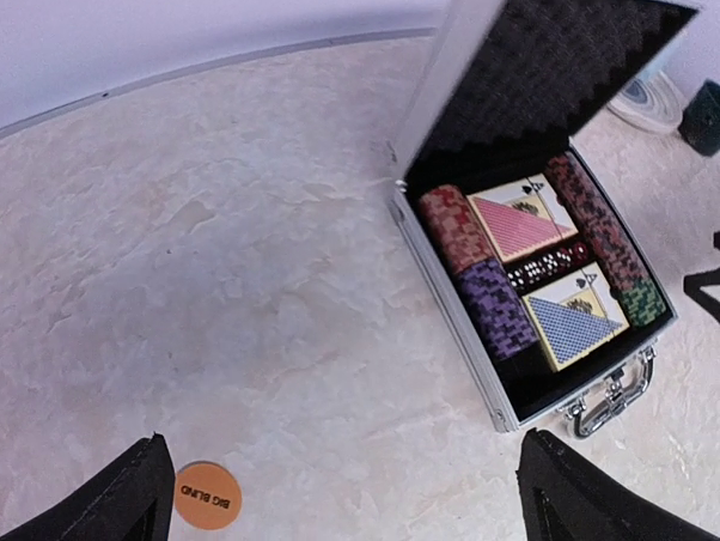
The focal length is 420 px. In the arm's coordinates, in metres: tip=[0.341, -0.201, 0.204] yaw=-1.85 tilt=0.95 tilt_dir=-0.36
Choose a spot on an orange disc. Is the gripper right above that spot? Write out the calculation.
Orange disc: at (208, 493)
Going straight down, the gripper lands at: (313, 464)
Offset right in the picture ~ -0.071 m
Offset up in the picture ~ -0.025 m
Picture right, in the arm's axes = (cos(yaw), sin(yaw)) = (cos(-1.85), sin(-1.85)) = (-0.276, -0.961)
Picture up, in the arm's axes = (-sin(yaw), cos(yaw)) = (0.961, -0.276)
Move = offset right * picture right + offset up * picture up = -0.071 * (-0.276, -0.961) + (-0.025) * (0.961, -0.276) = (-0.004, 0.075) m
Target = tip + move = (0.341, -0.201) + (-0.004, 0.075) = (0.337, -0.126) m
Distance to move = sqrt((-0.004)**2 + 0.075**2) = 0.075 m
Lined up (within 0.02 m)? 0.075 >= 0.02, so no
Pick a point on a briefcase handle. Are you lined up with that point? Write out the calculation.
Briefcase handle: at (620, 396)
Going straight down, the gripper lands at: (313, 464)
Offset right in the picture ~ 0.246 m
Offset up in the picture ~ 0.025 m
Picture right, in the arm's axes = (cos(yaw), sin(yaw)) = (cos(-1.85), sin(-1.85)) = (-0.276, -0.961)
Picture up, in the arm's axes = (-sin(yaw), cos(yaw)) = (0.961, -0.276)
Move = offset right * picture right + offset up * picture up = 0.246 * (-0.276, -0.961) + 0.025 * (0.961, -0.276) = (-0.044, -0.243) m
Target = tip + move = (0.341, -0.201) + (-0.044, -0.243) = (0.297, -0.444) m
Distance to move = sqrt((-0.044)**2 + (-0.243)**2) = 0.247 m
Lined up (within 0.02 m)? 0.247 >= 0.02, so no
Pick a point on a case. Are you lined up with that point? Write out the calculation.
Case: at (537, 44)
Going straight down, the gripper lands at: (313, 464)
Offset right in the picture ~ 0.129 m
Offset up in the picture ~ 0.215 m
Picture right, in the arm's axes = (cos(yaw), sin(yaw)) = (cos(-1.85), sin(-1.85)) = (-0.276, -0.961)
Picture up, in the arm's axes = (-sin(yaw), cos(yaw)) = (0.961, -0.276)
Move = offset right * picture right + offset up * picture up = 0.129 * (-0.276, -0.961) + 0.215 * (0.961, -0.276) = (0.171, -0.183) m
Target = tip + move = (0.341, -0.201) + (0.171, -0.183) = (0.512, -0.384) m
Distance to move = sqrt(0.171**2 + (-0.183)**2) = 0.250 m
Lined up (within 0.02 m)? 0.250 >= 0.02, so no
